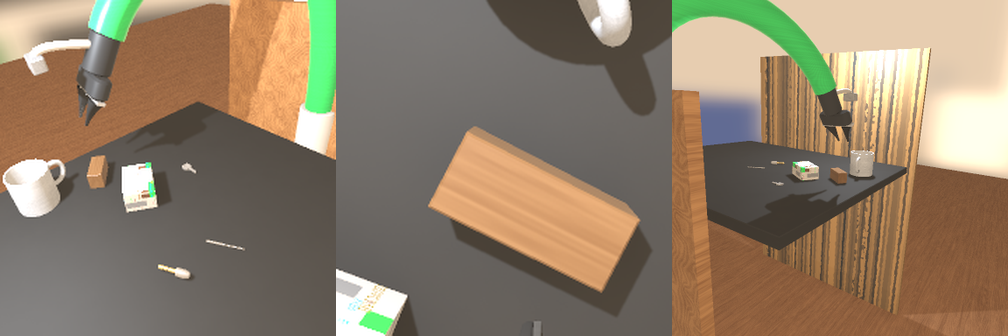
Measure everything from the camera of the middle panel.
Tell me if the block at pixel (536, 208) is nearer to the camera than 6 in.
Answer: no
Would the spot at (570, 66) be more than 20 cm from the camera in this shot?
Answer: yes
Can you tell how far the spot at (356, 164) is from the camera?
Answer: 26.2 cm
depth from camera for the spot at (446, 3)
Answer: 25.2 cm
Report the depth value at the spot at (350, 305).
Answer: 23.9 cm
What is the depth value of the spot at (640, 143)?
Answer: 25.6 cm
